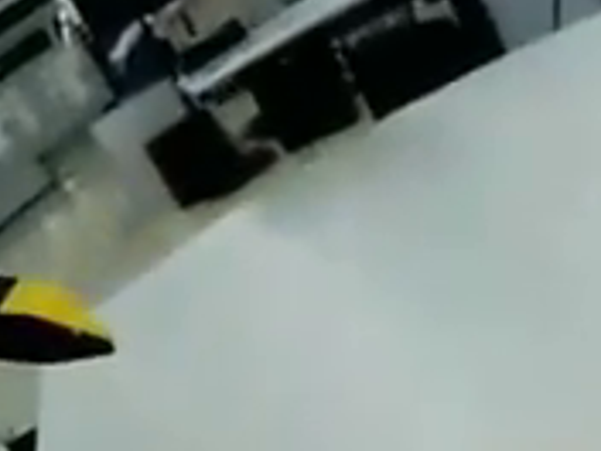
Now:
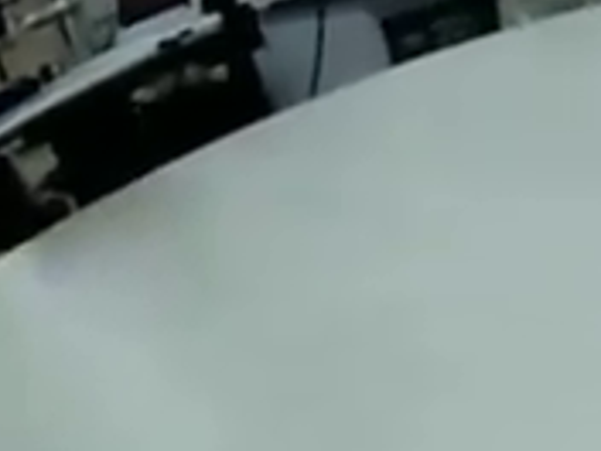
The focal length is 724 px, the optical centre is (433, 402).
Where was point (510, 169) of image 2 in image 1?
out of view
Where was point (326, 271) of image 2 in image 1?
out of view
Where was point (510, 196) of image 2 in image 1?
out of view
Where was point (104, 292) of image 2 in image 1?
[361, 255]
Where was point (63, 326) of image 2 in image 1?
[316, 297]
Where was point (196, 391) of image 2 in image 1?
[510, 386]
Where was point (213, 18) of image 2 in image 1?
out of view
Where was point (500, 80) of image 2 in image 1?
out of view
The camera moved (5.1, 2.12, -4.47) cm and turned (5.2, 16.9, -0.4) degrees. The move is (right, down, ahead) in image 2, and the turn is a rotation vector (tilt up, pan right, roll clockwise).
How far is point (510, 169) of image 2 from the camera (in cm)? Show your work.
Same point in image 1: out of view, so can't triangulate
Depth ≈ 41.3 cm
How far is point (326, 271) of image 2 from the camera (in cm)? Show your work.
Same point in image 1: out of view, so can't triangulate
Depth ≈ 34.9 cm
